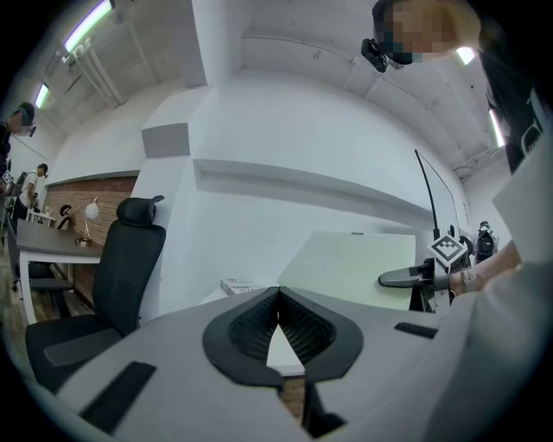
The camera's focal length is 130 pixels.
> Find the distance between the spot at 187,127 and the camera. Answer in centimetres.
59.1 centimetres
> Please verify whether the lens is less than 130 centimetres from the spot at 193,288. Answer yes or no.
yes
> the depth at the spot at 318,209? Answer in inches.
36.2 inches
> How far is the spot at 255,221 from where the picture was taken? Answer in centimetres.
84.8 centimetres
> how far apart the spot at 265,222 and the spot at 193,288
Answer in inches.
25.5 inches
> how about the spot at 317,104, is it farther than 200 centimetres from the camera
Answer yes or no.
no
